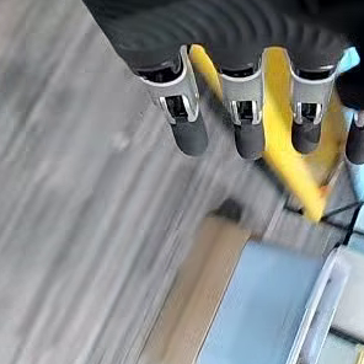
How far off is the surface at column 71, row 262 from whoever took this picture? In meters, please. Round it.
0.67 m
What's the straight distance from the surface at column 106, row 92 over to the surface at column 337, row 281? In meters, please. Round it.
0.60 m
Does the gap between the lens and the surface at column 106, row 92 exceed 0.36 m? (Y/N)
Y
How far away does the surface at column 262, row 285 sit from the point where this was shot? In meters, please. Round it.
0.76 m
